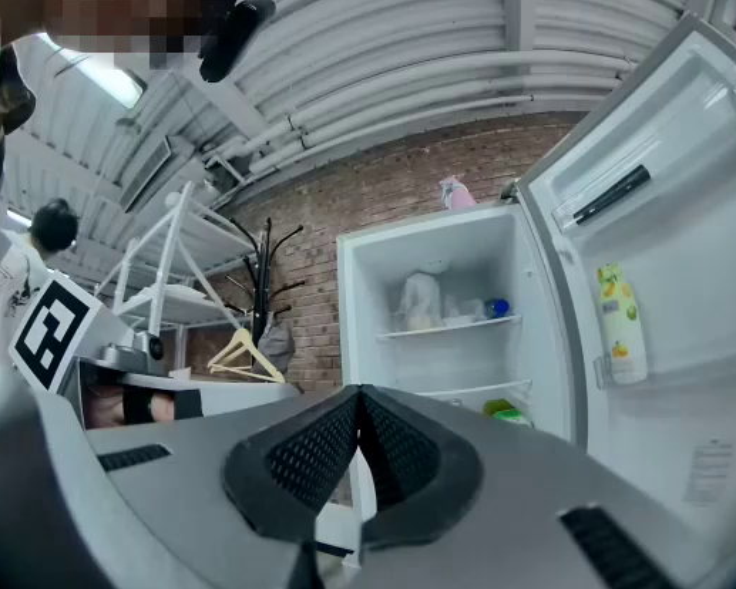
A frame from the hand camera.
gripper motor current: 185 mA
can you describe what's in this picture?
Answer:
a fisheye view past a dark gripper shows an open white fridge with a few items inside, next to a brick wall, a coat rack and a white shelf, with a person off to the left.
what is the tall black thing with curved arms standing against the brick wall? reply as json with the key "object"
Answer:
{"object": "coat rack"}
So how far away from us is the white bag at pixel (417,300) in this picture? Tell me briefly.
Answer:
Roughly 70 centimetres.
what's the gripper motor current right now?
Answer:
185 mA
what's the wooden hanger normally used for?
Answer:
hanging up clothes
